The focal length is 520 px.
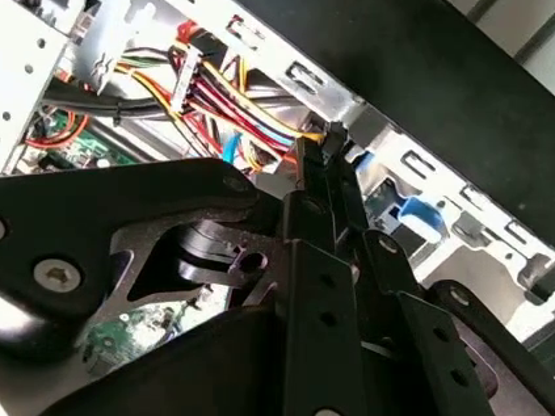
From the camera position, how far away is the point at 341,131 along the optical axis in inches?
6.44

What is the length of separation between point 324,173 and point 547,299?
0.106 metres

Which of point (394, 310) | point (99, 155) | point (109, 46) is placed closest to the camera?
point (394, 310)

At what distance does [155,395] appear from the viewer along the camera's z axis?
66mm

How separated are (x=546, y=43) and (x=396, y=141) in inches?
8.09

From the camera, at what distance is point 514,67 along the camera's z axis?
14.9 cm

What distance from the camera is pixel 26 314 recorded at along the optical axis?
6.6cm

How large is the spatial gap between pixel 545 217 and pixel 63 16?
23.7 centimetres

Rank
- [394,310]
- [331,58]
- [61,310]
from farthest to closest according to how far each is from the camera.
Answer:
1. [331,58]
2. [394,310]
3. [61,310]

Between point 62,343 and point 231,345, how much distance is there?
24 mm

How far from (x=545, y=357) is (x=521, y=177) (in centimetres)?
8.0

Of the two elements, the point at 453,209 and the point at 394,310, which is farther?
the point at 453,209

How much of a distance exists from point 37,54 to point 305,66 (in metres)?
0.086

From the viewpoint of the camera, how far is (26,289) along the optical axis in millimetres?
67

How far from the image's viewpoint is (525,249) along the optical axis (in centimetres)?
18.3

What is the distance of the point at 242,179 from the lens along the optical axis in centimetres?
11.7

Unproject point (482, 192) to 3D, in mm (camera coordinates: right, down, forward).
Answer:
(67, -5, 168)

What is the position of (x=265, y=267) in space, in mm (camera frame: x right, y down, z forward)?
(-3, 13, 116)

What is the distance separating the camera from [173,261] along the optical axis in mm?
110

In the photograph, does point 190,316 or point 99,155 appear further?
point 190,316

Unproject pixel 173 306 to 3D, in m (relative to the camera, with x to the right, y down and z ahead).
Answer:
(-0.080, 0.076, 0.400)

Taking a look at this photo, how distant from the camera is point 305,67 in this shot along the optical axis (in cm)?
15.8

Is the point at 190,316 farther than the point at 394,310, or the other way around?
the point at 190,316
